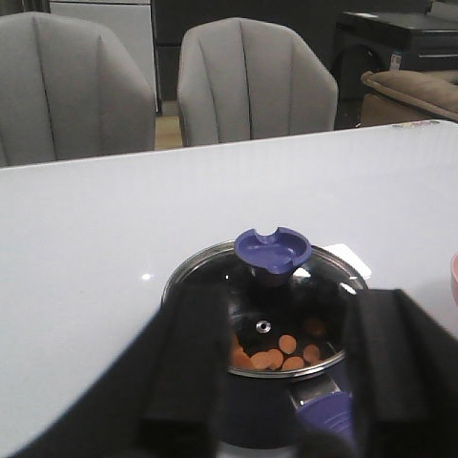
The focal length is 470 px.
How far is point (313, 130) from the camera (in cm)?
137.5
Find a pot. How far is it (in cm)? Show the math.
Position in the image: (286, 309)
Opposite edges: (241, 235), (317, 420)
Size in pixels = sqrt((317 - 241)^2 + (420 - 235)^2) = 200 px
Physical size ≈ 14.5 cm
Depth = focal length * physical size / size in pixels = 470 * 14.5 / 200 = 34.1 cm
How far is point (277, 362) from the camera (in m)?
0.34
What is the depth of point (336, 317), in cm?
39.4
